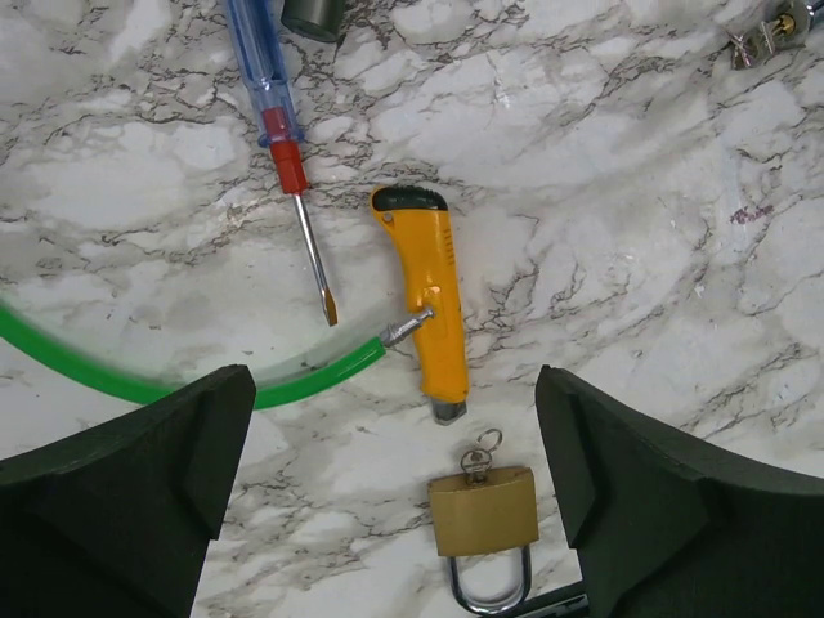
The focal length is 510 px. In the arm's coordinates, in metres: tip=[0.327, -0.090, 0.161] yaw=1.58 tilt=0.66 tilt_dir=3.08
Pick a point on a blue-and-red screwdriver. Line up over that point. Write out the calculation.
Blue-and-red screwdriver: at (250, 19)
Going straight down, the gripper lands at: (389, 295)
Offset right in the picture ≈ -0.065 m
Offset up in the picture ≈ 0.137 m
Picture right, in the arm's axes = (cos(yaw), sin(yaw)) = (cos(1.58), sin(1.58)) = (-0.009, 1.000)
Picture up, in the arm's axes = (-sin(yaw), cos(yaw)) = (-1.000, -0.009)
Move = offset right × picture right + offset up × picture up = -0.065 × (-0.009, 1.000) + 0.137 × (-1.000, -0.009) = (-0.136, -0.066) m
Goal = tip + move = (0.327, -0.090) + (-0.136, -0.066) = (0.191, -0.156) m
Distance to move = √((-0.136)² + (-0.066)²) = 0.151 m
Lined up to begin with (within 0.02 m)? 0.151 ≥ 0.02, so no
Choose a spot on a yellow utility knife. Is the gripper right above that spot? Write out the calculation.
Yellow utility knife: at (413, 215)
Going straight down, the gripper lands at: (389, 295)
Offset right in the picture ≈ 0.012 m
Offset up in the picture ≈ 0.046 m
Picture right, in the arm's axes = (cos(yaw), sin(yaw)) = (cos(1.58), sin(1.58)) = (-0.009, 1.000)
Picture up, in the arm's axes = (-sin(yaw), cos(yaw)) = (-1.000, -0.009)
Move = offset right × picture right + offset up × picture up = 0.012 × (-0.009, 1.000) + 0.046 × (-1.000, -0.009) = (-0.046, 0.012) m
Goal = tip + move = (0.327, -0.090) + (-0.046, 0.012) = (0.281, -0.078) m
Distance to move = √((-0.046)² + 0.012²) = 0.048 m
Lined up (within 0.02 m)? 0.048 ≥ 0.02, so no
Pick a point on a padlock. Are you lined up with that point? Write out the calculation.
Padlock: at (484, 509)
Going straight down, the gripper lands at: (389, 295)
Offset right in the picture ≈ 0.057 m
Offset up in the picture ≈ -0.133 m
Picture right, in the arm's axes = (cos(yaw), sin(yaw)) = (cos(1.58), sin(1.58)) = (-0.009, 1.000)
Picture up, in the arm's axes = (-sin(yaw), cos(yaw)) = (-1.000, -0.009)
Move = offset right × picture right + offset up × picture up = 0.057 × (-0.009, 1.000) + (-0.133) × (-1.000, -0.009) = (0.132, 0.058) m
Goal = tip + move = (0.327, -0.090) + (0.132, 0.058) = (0.459, -0.032) m
Distance to move = √(0.132² + 0.058²) = 0.144 m
Lined up (within 0.02 m)? 0.144 ≥ 0.02, so no
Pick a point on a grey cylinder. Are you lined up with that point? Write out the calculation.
Grey cylinder: at (316, 19)
Going straight down, the gripper lands at: (389, 295)
Offset right in the picture ≈ -0.033 m
Offset up in the picture ≈ 0.134 m
Picture right, in the arm's axes = (cos(yaw), sin(yaw)) = (cos(1.58), sin(1.58)) = (-0.009, 1.000)
Picture up, in the arm's axes = (-sin(yaw), cos(yaw)) = (-1.000, -0.009)
Move = offset right × picture right + offset up × picture up = -0.033 × (-0.009, 1.000) + 0.134 × (-1.000, -0.009) = (-0.134, -0.034) m
Goal = tip + move = (0.327, -0.090) + (-0.134, -0.034) = (0.193, -0.124) m
Distance to move = √((-0.134)² + (-0.034)²) = 0.138 m
Lined up (within 0.02 m)? 0.138 ≥ 0.02, so no
